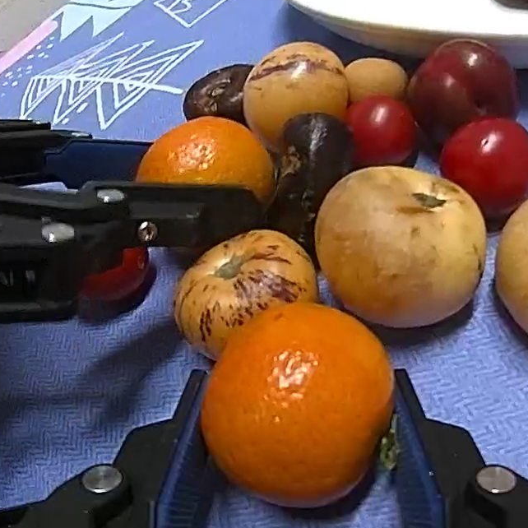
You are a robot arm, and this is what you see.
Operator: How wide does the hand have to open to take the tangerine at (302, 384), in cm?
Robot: It's about 3.7 cm across.
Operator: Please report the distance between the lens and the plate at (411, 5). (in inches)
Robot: Estimated at 9.6 in.
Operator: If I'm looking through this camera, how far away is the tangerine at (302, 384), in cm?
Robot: It's 9.3 cm away.
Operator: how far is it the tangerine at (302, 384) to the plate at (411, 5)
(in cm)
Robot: Best guess: 23.0 cm.
